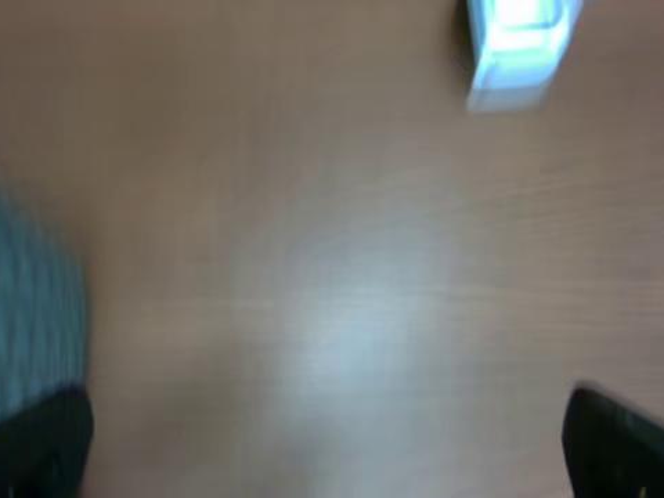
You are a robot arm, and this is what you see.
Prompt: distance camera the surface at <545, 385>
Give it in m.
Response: 0.395 meters

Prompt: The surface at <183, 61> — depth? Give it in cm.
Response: 43.1 centimeters

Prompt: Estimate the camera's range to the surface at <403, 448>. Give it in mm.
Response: 369 millimeters

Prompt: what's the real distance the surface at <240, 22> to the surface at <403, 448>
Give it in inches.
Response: 16.8 inches

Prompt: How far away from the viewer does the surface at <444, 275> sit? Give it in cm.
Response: 40.8 centimeters

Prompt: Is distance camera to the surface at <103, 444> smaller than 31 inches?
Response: Yep

